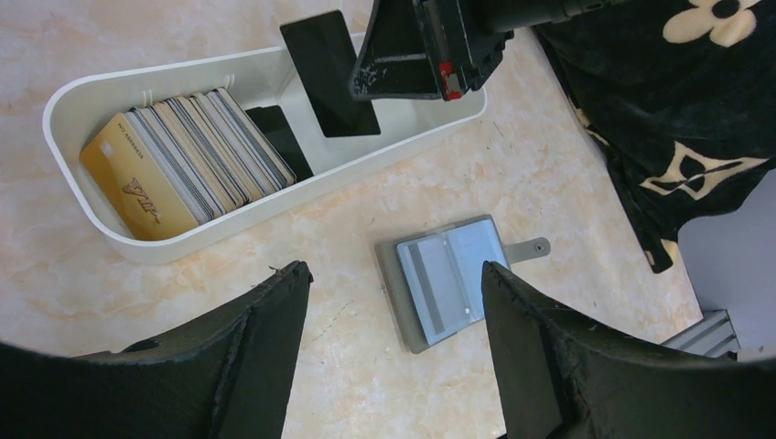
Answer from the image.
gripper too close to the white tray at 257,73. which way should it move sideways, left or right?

right

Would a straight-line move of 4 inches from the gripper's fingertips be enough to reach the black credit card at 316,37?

no

